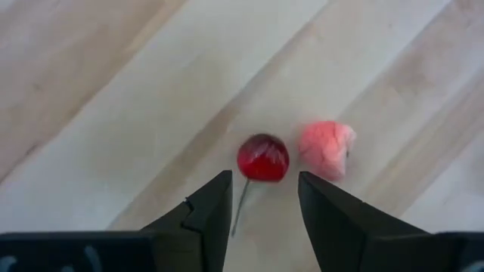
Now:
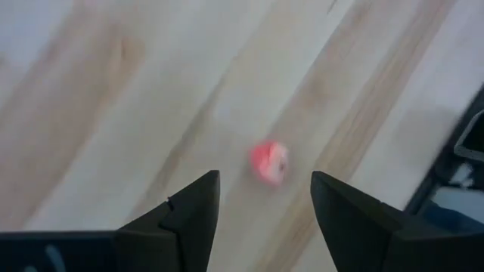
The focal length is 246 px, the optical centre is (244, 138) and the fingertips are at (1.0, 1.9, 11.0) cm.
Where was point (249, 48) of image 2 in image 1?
out of view
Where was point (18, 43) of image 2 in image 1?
out of view
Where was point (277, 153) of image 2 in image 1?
[346, 137]
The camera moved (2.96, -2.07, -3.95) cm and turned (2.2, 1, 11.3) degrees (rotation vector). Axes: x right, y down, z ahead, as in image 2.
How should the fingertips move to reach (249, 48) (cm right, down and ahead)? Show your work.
Same point in image 1: out of view, so can't triangulate
Depth ≈ 17.5 cm
Right of the camera = (x − centre x) × depth / focal length = (249 − 244) × 17.5 / 246 = 0.4 cm
Down from the camera = (y − centre y) × depth / focal length = (48 − 138) × 17.5 / 246 = -6.4 cm
Offset = (right, down, depth) − fingertips = (0.4, -6.4, 17.5) − (1.0, 1.9, 11.0) = (-0.6, -8.3, 6.5) cm
Between the fingers? no
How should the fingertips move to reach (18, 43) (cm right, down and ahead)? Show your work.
Same point in image 1: out of view, so can't triangulate
Depth ≈ 13.2 cm
Right of the camera ≈ -12.3 cm
Down from the camera ≈ -5.2 cm
Offset = (right, down, depth) − fingertips = (-12.3, -5.2, 13.2) − (1.0, 1.9, 11.0) = (-13.3, -7.1, 2.2) cm
Between the fingers? no
